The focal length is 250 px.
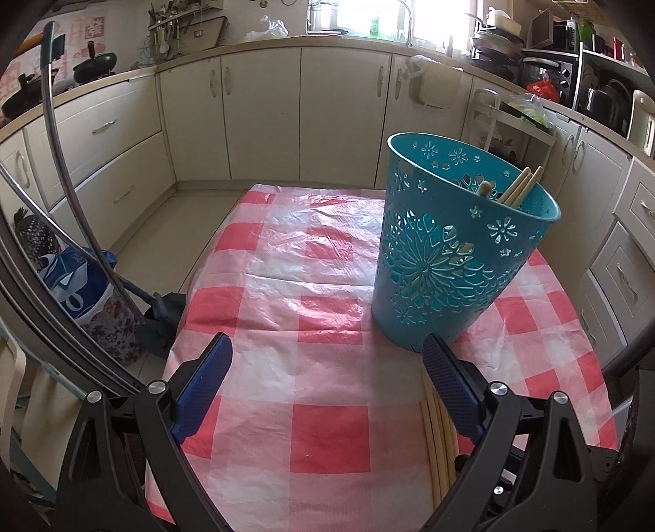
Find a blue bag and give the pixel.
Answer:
(78, 282)

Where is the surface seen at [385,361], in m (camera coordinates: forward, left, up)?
(0.202, -0.051, -0.082)

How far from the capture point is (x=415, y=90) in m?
0.79

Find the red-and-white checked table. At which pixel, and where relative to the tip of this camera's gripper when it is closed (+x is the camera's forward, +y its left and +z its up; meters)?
(287, 286), offset (0.125, 0.039, 0.014)

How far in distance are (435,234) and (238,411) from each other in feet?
0.60

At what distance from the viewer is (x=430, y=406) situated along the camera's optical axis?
0.17 metres

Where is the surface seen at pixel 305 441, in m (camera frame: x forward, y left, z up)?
(0.149, 0.014, -0.126)

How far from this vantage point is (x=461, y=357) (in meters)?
0.20

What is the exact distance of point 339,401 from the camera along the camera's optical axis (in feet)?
0.57

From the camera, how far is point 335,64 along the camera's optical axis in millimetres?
789

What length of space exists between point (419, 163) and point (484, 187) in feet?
0.37

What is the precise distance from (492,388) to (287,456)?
0.478 ft

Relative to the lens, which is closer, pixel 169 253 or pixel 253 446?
pixel 253 446

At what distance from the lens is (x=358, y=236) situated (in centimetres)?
32.3

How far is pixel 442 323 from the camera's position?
169 millimetres

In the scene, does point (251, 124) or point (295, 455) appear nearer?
point (295, 455)

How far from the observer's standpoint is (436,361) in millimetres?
95

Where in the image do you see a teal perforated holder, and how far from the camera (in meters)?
[455, 261], 0.129 meters

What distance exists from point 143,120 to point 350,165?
1061 mm

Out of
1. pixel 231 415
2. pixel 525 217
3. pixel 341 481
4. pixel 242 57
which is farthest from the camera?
pixel 242 57
